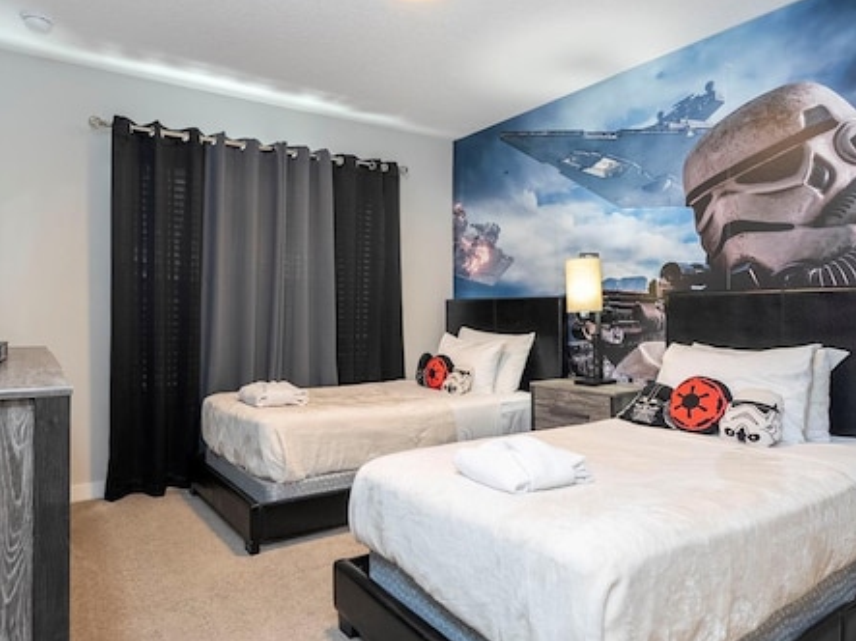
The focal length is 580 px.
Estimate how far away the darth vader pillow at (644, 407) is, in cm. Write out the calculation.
Edges: (616, 415), (668, 415)
Actual size ≈ 24.7 cm
Apparent size = 668 − 616 = 52 px
Depth = focal length × actual size / apparent size = 580 × 24.7 / 52 = 275.5 cm
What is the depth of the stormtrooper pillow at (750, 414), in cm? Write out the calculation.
Edges: (718, 424), (782, 424)
Actual size ≈ 26.1 cm
Apparent size = 782 − 718 = 64 px
Depth = focal length × actual size / apparent size = 580 × 26.1 / 64 = 236.5 cm
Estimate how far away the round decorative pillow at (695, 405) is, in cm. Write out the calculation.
Edges: (667, 403), (730, 403)
Actual size ≈ 27.8 cm
Apparent size = 730 − 667 = 63 px
Depth = focal length × actual size / apparent size = 580 × 27.8 / 63 = 255.9 cm
